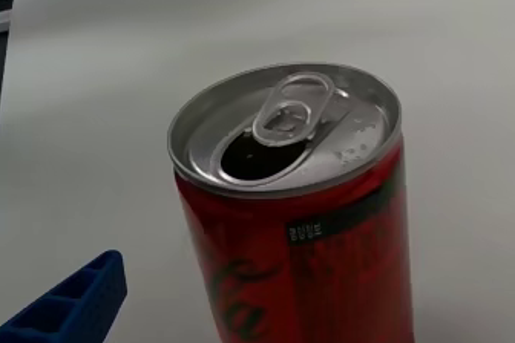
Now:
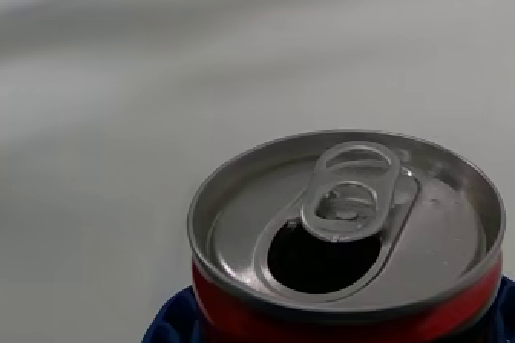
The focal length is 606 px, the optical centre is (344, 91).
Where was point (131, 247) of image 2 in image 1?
[166, 190]
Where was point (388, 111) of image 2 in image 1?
[402, 79]
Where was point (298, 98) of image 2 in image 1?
hidden
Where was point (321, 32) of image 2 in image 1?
[339, 12]
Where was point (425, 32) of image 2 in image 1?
[438, 12]
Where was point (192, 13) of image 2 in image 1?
out of view
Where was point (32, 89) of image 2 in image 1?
[71, 60]
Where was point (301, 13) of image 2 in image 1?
out of view
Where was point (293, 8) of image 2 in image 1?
out of view
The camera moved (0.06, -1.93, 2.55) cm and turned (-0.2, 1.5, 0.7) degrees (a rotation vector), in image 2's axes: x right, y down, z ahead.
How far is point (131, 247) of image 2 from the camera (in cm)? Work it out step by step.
Match in image 1: (166, 190)
Lens distortion: small
Without the rotation = (166, 190) rotated by (0.2, -1.5, -0.7) degrees = (150, 191)
Disparity in y = 191 - 247 = -56 px
Pixels from centre = 191 - 91 = 100 px
Depth = (focal length · move down - pixels from centre · move ahead) / disparity = (606 · (-1.93) - 100 · 2.55) / (-56) = (-1169.58 - 255) / (-56) = -1424.58 / (-56) = 25.4 cm
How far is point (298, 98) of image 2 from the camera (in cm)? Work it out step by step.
Match in image 1: hidden, so can't triangulate
Depth by eye ≈ 35.3 cm
